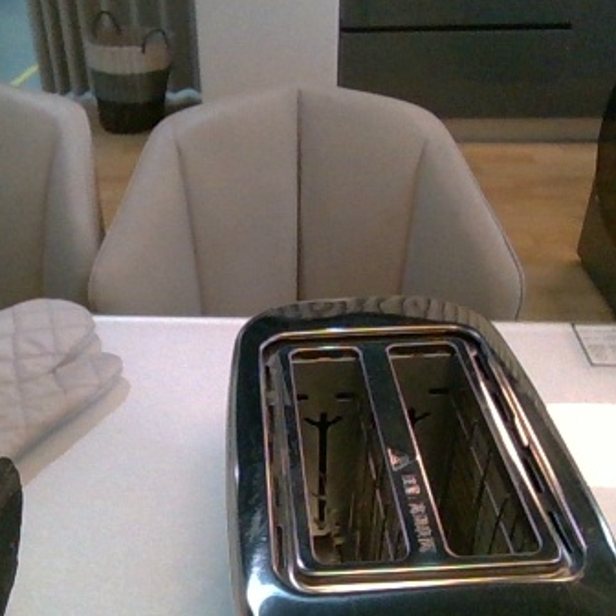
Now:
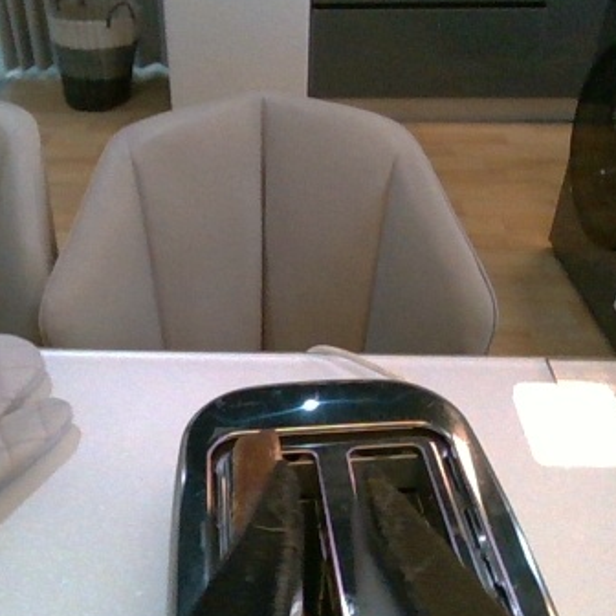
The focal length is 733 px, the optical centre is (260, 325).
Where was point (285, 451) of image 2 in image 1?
[330, 348]
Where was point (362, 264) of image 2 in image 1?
[393, 244]
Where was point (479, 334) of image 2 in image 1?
[507, 305]
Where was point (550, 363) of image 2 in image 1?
[576, 327]
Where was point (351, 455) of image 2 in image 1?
[390, 352]
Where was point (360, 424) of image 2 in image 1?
[397, 327]
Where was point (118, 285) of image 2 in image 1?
[162, 260]
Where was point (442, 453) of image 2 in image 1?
[473, 351]
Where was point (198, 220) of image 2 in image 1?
[238, 202]
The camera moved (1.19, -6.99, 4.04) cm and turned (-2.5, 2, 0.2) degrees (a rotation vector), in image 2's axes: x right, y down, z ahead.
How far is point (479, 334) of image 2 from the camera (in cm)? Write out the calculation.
In image 1: (507, 305)
Lens distortion: small
Corrected for the turn = (507, 305) rotated by (2.5, -2, -0.2) degrees = (479, 273)
Disparity in y = 273 - 334 = -61 px
Pixels from centre = 273 - 325 = -52 px
Depth = (focal length * move down - pixels from centre * move ahead) / disparity = (733 * (-6.99) - (-52) * 4.04) / (-61) = (-5123.67 - (-210.08)) / (-61) = -4913.59 / (-61) = 80.6 cm
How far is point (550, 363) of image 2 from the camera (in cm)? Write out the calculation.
In image 1: (576, 327)
Lens distortion: small
Corrected for the turn = (576, 327) rotated by (2.5, -2, -0.2) degrees = (546, 294)
Disparity in y = 294 - 363 = -69 px
Pixels from centre = 294 - 325 = -31 px
Depth = (focal length * move down - pixels from centre * move ahead) / disparity = (733 * (-6.99) - (-31) * 4.04) / (-69) = (-5123.67 - (-125.24)) / (-69) = -4998.43 / (-69) = 72.4 cm
